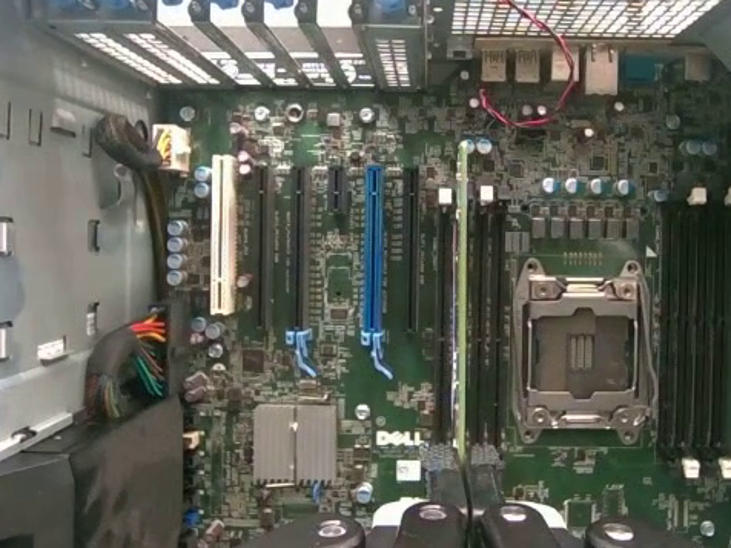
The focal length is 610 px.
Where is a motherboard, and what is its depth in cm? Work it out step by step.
Pixel: (409, 270)
Edges: (191, 309), (723, 301)
Span in pixels = √((723 − 191)² + (309 − 301)²) = 532 px
Real span ≈ 29.5 cm
Distance from the camera = focal length × real span ÷ span in pixels = 610 × 29.5 ÷ 532 = 33.8 cm
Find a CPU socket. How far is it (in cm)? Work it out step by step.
Pixel: (582, 353)
Edges: (584, 278), (584, 429)
Span in pixels = 429 − 278 = 151 px
Real span ≈ 8.3 cm
Distance from the camera = focal length × real span ÷ span in pixels = 610 × 8.3 ÷ 151 = 33.5 cm
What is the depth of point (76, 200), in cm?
26.3
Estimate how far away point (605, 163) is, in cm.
33.6
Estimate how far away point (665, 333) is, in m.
0.334
